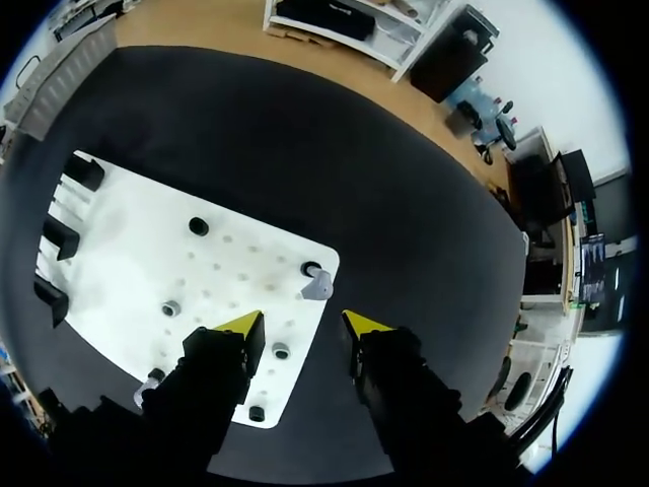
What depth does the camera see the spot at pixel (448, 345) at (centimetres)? 17.6
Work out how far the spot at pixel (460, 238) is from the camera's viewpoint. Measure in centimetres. 19.7
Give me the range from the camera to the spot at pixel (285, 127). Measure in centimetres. 16.7
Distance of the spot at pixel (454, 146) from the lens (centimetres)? 130.7
